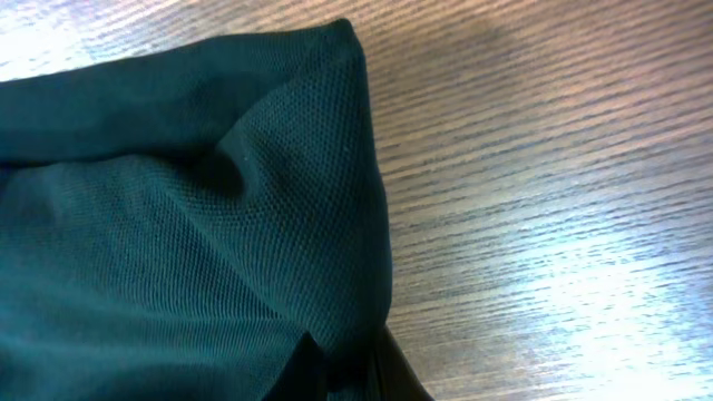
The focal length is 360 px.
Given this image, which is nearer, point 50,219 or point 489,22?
point 489,22

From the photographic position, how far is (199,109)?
11.7 cm

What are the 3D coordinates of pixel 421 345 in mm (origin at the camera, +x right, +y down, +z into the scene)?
(26, 55, 136)

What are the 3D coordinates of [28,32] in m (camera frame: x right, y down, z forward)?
(-0.106, -0.055, 0.117)

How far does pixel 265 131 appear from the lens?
0.09m

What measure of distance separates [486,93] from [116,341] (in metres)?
0.17

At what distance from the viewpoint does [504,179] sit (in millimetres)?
117

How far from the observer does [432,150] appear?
0.382 feet

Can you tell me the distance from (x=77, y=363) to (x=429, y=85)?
0.609ft

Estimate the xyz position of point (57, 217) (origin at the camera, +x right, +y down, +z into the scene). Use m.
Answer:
(-0.109, 0.007, 0.131)

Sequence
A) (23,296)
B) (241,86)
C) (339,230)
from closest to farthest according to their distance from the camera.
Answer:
1. (339,230)
2. (241,86)
3. (23,296)

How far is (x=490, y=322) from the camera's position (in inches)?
5.15

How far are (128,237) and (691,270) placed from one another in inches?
7.51

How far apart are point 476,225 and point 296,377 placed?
8.2 cm

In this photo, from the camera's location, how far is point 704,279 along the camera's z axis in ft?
0.39

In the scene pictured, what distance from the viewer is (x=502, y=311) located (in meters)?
0.13

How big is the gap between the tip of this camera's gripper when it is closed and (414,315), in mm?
45

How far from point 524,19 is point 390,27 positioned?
39mm

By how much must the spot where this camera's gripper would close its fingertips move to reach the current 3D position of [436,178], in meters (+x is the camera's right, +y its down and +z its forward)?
(0.027, -0.042, 0.024)

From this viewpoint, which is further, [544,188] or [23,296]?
[23,296]

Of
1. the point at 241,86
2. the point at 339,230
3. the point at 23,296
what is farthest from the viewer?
the point at 23,296

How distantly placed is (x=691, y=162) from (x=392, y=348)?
112 mm

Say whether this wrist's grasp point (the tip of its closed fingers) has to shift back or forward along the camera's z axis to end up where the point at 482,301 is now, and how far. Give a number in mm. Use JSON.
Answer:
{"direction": "forward", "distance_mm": 34}

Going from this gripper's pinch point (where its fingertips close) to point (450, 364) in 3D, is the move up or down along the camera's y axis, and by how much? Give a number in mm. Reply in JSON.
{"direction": "down", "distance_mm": 28}

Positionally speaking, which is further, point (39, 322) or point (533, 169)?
point (39, 322)

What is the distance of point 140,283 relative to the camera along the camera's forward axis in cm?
12.4

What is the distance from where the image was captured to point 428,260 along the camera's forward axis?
126 mm
